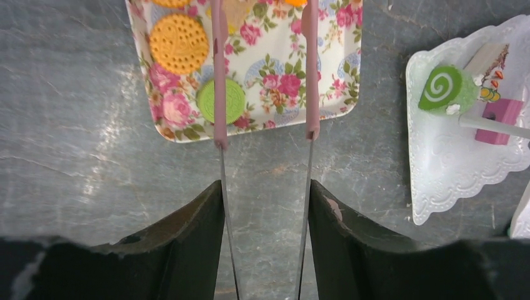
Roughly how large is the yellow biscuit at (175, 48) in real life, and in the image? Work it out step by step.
Real span: about 4.8 cm
Endpoints: (162, 67), (196, 20)
Apparent span = sqrt((196 - 162)^2 + (67 - 20)^2) = 58 px
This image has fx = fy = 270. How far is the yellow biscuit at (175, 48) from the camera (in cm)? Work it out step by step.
Distance = focal length * real span / apparent span = 270 * 4.8 / 58 = 22.3 cm
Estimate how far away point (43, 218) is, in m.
0.24
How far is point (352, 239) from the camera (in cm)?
7.0
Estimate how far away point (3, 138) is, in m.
0.21
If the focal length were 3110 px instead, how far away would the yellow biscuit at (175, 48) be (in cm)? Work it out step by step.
Distance = focal length * real span / apparent span = 3110 * 4.8 / 58 = 257.4 cm
